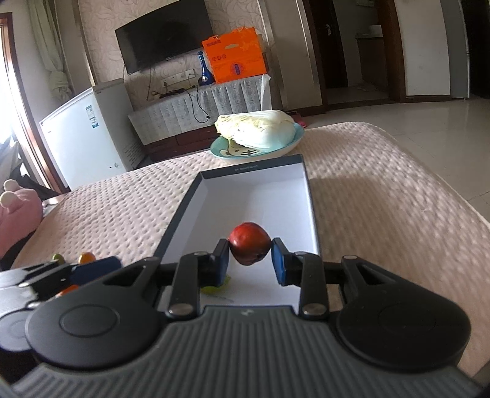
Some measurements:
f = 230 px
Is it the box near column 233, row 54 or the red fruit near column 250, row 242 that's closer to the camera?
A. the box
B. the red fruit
B
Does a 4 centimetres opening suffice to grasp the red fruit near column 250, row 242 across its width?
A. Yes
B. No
A
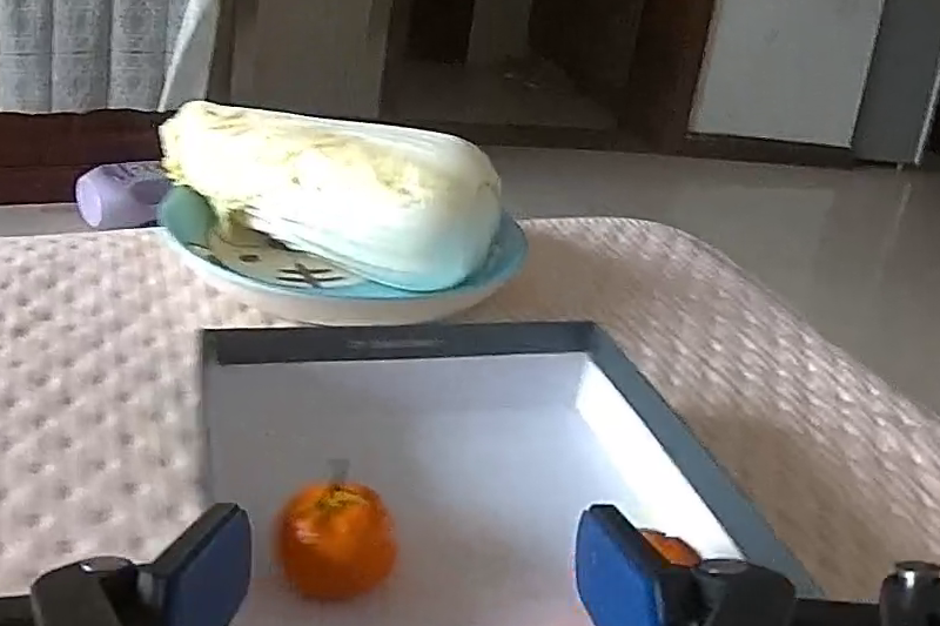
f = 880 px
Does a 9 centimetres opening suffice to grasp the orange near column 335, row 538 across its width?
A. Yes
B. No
A
